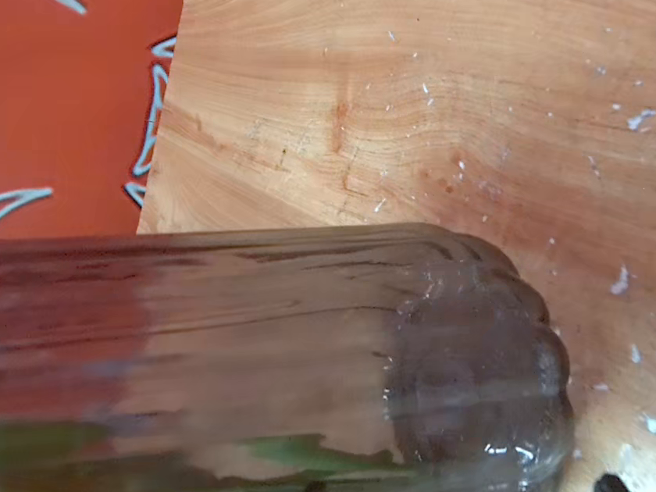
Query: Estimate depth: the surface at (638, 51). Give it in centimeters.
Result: 13.4
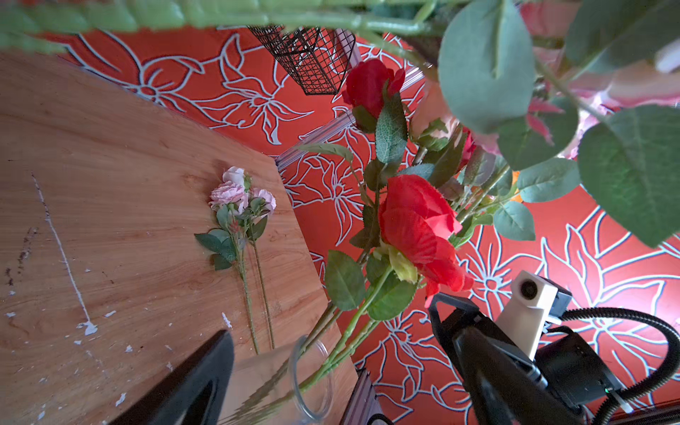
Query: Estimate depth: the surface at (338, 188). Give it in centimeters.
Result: 84.4
